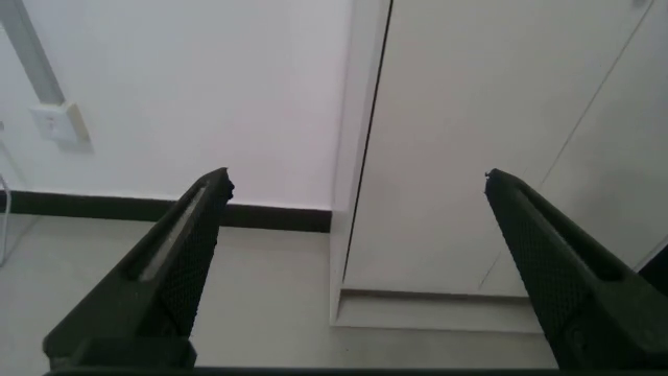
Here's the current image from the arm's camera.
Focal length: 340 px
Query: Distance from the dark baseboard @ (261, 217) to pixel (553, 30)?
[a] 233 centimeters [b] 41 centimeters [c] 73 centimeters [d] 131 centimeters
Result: [c]
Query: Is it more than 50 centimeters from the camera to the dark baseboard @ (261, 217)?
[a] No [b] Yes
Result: [b]
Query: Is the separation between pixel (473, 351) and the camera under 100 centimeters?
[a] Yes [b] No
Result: [a]
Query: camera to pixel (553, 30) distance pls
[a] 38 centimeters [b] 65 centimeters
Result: [a]
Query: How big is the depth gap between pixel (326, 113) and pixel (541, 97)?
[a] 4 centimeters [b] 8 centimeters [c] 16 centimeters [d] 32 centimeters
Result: [d]
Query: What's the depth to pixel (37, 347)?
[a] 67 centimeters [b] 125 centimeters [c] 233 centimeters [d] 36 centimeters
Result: [a]
